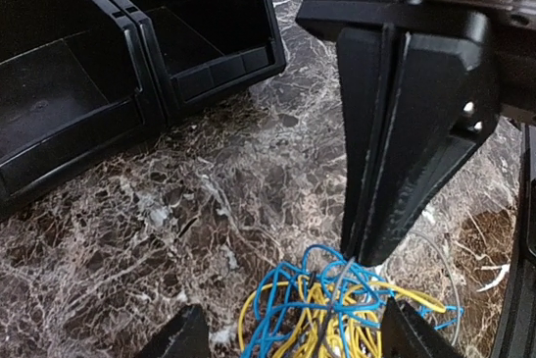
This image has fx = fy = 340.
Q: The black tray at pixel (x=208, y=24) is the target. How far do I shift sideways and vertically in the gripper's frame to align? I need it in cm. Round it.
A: Go 8 cm left and 7 cm up.
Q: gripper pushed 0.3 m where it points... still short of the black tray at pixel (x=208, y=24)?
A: nope
